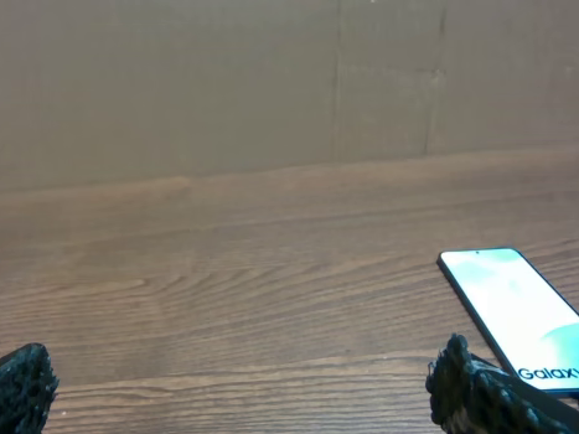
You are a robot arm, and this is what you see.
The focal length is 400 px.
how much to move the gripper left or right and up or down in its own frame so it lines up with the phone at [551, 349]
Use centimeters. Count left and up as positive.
(-21.5, -13.3)

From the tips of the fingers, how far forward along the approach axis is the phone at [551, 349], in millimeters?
146

